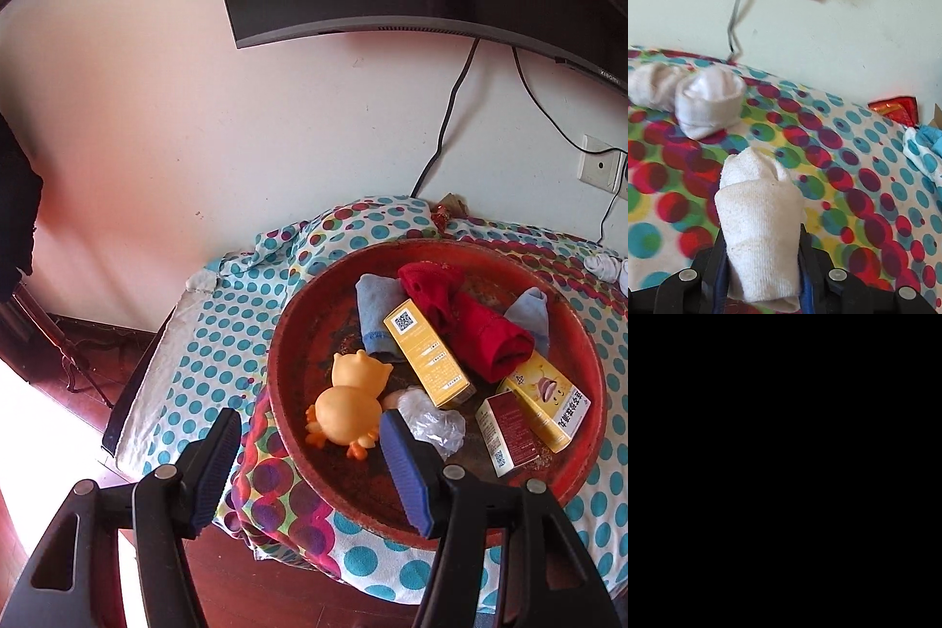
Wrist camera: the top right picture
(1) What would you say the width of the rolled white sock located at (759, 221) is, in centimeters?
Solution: About 3.2 centimeters, judging by the image.
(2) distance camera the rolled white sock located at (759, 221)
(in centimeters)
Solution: About 8.8 centimeters.
